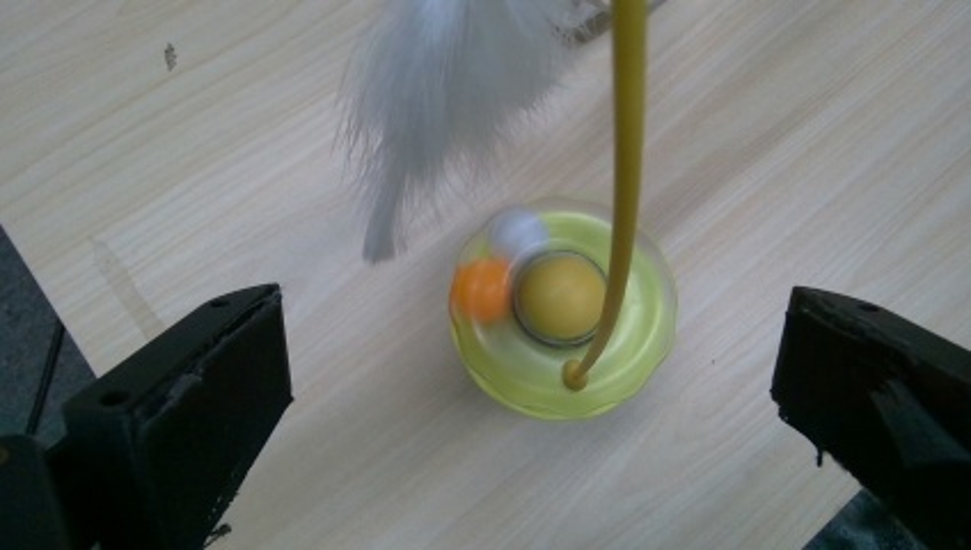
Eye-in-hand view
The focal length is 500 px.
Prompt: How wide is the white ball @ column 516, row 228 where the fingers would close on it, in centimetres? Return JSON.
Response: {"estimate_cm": 2.2}

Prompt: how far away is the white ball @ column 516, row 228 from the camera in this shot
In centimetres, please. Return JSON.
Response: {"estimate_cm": 19.1}

